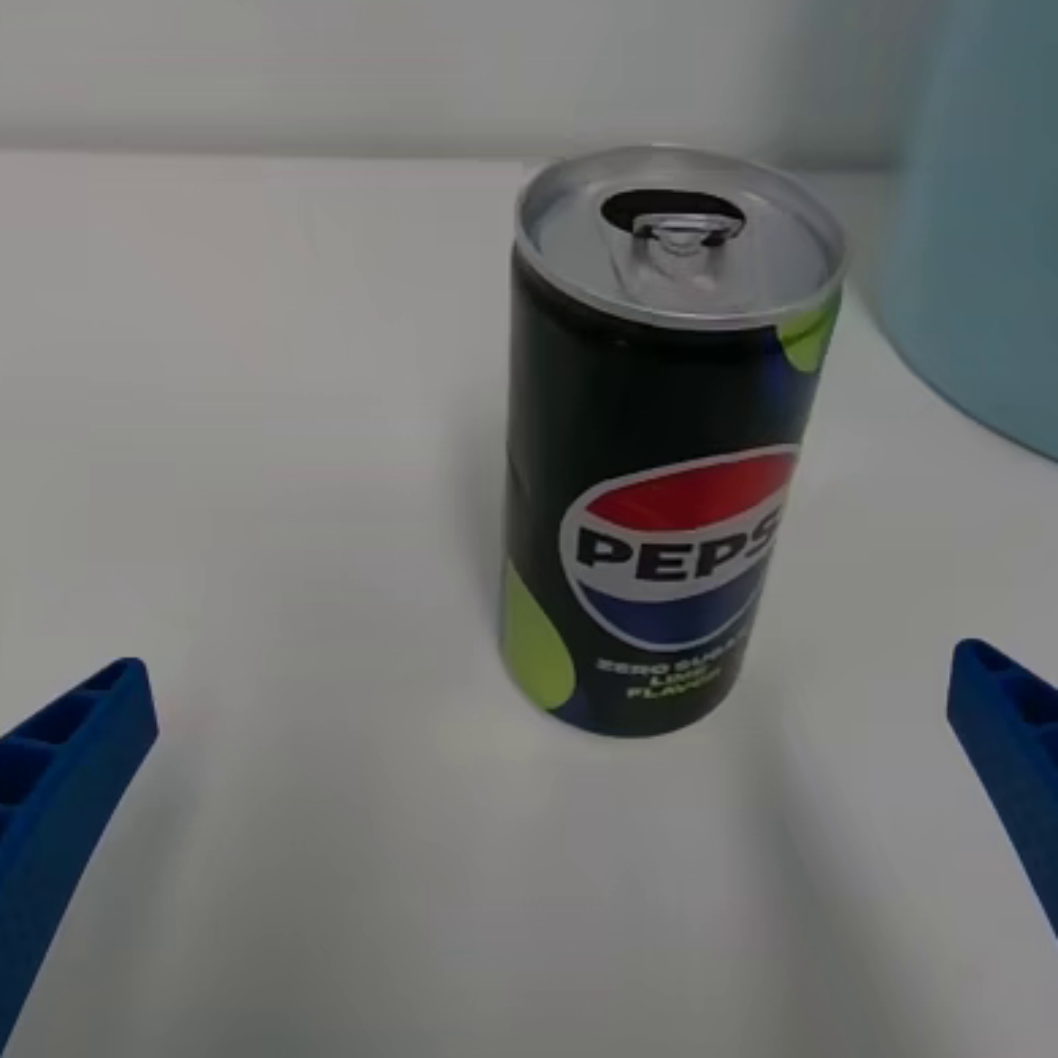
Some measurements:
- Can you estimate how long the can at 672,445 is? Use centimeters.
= 11.0
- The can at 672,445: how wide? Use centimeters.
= 4.9
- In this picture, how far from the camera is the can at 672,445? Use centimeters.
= 15.9
